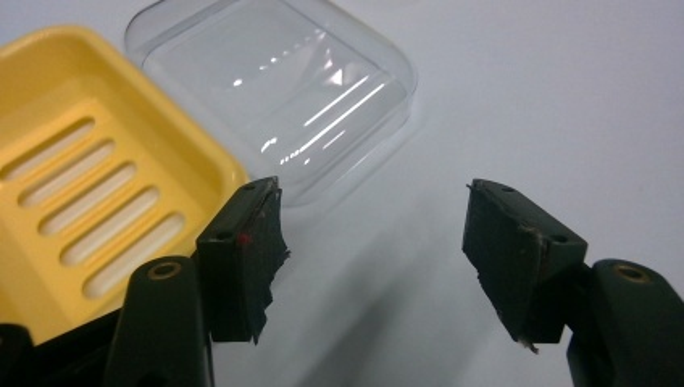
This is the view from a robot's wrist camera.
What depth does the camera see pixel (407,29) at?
20.2 centimeters.
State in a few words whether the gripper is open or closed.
The gripper is open.
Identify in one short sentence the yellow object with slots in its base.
It looks like a plastic soap dish with drainage slots.
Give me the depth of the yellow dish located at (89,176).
14.5 centimeters.
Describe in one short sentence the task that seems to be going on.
The gripper seems to be getting ready to handle a soap dish or its clear cover.
